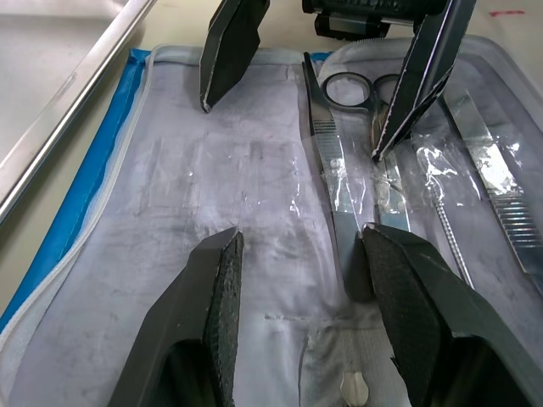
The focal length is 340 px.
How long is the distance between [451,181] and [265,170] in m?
0.066

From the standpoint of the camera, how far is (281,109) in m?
0.142

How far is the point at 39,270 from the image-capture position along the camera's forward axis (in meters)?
0.098

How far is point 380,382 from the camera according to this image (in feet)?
0.271

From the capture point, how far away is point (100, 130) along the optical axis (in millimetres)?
136

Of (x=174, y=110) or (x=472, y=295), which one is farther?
(x=174, y=110)

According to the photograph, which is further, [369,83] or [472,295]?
[369,83]

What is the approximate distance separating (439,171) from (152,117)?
0.376ft

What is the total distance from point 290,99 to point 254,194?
5.4 centimetres

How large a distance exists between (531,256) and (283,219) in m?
0.077

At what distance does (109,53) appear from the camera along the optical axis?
149mm

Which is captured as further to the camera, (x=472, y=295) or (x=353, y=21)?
(x=353, y=21)

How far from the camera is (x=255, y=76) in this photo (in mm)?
155

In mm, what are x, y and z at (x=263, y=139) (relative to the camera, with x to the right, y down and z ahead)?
(-3, -24, 131)

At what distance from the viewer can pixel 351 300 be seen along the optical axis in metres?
0.095

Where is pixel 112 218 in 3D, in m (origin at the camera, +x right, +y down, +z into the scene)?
(-0.052, 0.006, 0.109)

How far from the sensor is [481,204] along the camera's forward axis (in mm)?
111
